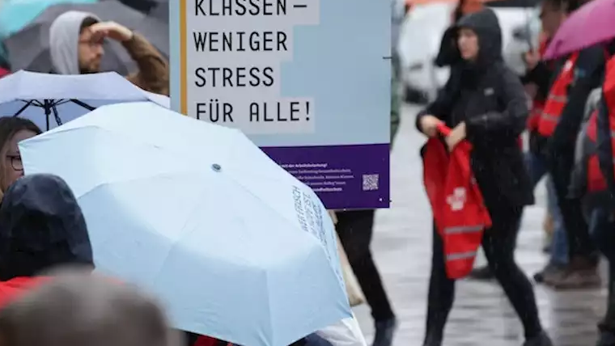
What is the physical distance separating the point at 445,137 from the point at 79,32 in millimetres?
4276

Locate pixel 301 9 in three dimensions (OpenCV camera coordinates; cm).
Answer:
(-2, -52, 1275)

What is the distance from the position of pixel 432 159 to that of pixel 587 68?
3.89 meters

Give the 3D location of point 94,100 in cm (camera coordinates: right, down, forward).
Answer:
(-67, -23, 1243)

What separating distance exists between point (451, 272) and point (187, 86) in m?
8.36

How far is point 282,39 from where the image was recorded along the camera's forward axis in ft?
41.7

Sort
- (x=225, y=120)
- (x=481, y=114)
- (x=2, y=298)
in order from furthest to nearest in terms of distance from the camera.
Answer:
(x=481, y=114)
(x=225, y=120)
(x=2, y=298)

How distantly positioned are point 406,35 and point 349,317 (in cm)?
6211

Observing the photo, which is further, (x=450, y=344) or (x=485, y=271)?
(x=485, y=271)

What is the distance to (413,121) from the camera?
216 ft

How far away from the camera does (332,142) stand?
506 inches

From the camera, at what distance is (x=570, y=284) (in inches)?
1071

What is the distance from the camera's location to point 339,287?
9470 millimetres

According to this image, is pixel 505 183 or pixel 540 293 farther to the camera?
pixel 540 293

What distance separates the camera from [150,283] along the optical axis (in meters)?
9.00

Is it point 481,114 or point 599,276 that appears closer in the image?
point 481,114

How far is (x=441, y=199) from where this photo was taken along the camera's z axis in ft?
69.2

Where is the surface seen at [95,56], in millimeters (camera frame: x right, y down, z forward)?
(-918, -502, 17226)

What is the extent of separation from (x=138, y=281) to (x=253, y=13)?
375cm

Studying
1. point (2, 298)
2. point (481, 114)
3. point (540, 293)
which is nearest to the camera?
point (2, 298)

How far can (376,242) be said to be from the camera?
1271 inches

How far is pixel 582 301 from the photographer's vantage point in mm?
25894

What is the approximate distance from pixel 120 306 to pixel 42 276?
3348 mm
